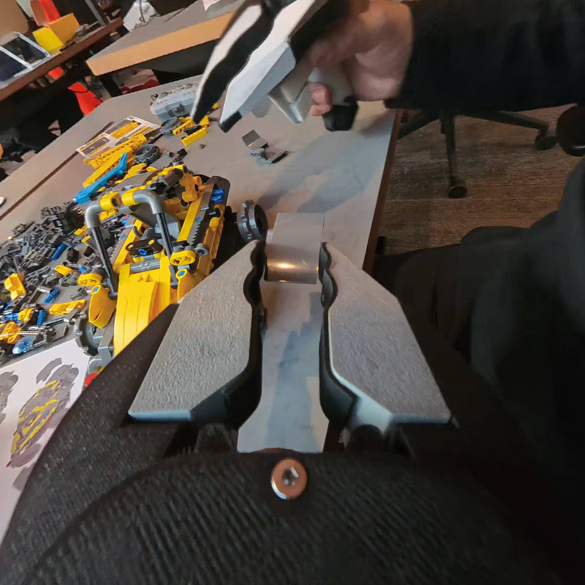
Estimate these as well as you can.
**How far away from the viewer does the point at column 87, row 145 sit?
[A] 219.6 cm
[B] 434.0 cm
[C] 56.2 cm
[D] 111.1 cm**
[C] 56.2 cm

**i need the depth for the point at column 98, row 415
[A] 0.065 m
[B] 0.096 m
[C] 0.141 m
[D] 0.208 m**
[A] 0.065 m

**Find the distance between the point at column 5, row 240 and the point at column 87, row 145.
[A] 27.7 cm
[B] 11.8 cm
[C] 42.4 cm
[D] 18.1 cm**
[A] 27.7 cm

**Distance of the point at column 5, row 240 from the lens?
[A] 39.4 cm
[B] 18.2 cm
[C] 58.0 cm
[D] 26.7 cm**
[A] 39.4 cm

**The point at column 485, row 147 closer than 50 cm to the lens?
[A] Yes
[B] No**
[B] No

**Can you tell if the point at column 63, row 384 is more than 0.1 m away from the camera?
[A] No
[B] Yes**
[B] Yes

